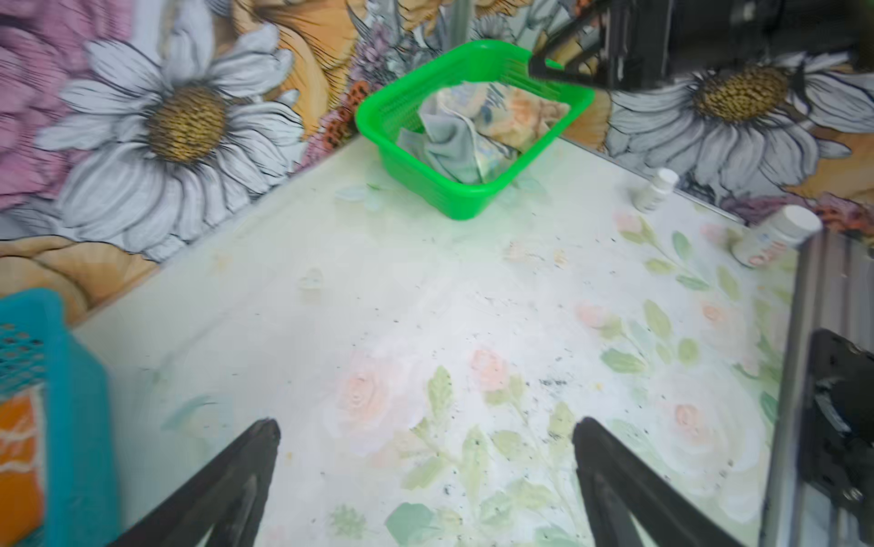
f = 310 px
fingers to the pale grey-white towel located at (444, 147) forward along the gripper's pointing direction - 40 cm
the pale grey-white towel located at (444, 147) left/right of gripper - Right
